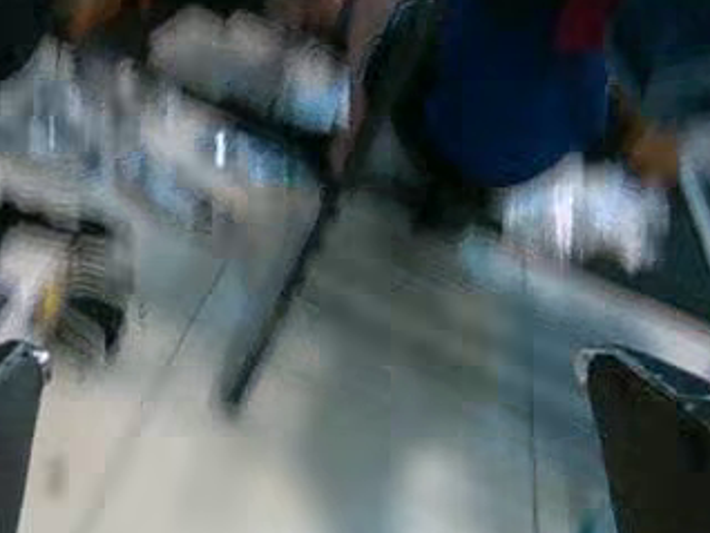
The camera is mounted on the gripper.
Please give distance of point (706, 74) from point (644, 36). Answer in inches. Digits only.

4.2

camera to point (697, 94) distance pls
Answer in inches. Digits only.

42.0

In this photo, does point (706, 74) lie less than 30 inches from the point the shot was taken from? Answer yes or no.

no

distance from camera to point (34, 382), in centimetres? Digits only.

10.4

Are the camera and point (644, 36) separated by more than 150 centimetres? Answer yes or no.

no

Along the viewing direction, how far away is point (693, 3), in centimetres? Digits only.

106.5

